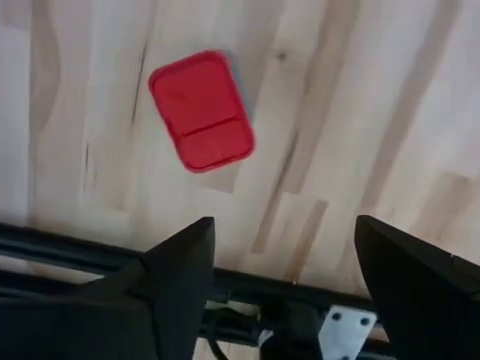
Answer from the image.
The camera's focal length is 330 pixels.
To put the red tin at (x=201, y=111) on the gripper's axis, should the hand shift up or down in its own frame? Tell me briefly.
The gripper should go up.
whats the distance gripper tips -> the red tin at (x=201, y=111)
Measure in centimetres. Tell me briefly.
Distance is 10.7cm.
